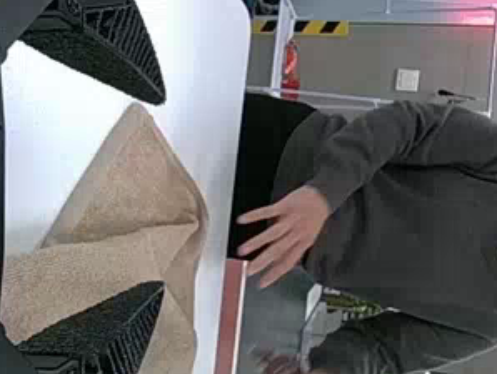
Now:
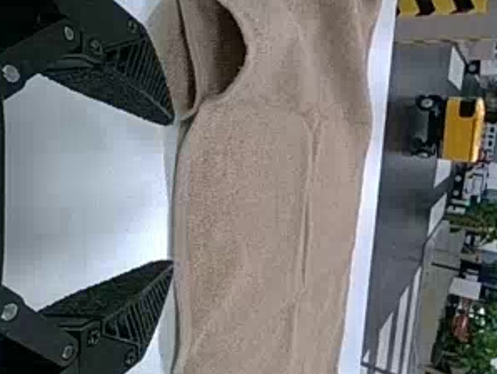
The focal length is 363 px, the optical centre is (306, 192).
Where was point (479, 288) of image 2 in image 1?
hidden
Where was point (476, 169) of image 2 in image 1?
hidden
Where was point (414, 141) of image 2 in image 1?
hidden
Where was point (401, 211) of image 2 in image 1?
[277, 299]
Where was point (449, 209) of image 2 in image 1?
[326, 290]
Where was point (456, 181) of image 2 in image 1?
hidden
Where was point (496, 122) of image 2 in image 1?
hidden
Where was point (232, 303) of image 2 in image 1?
out of view
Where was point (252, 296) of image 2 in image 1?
out of view
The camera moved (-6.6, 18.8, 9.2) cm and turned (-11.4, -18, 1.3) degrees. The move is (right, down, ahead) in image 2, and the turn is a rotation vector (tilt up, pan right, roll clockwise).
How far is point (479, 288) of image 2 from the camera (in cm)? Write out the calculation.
Match in image 1: hidden, so can't triangulate
Depth by eye ~ 1029.7 cm
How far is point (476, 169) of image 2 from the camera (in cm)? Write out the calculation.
Match in image 1: hidden, so can't triangulate
Depth by eye ~ 950.8 cm
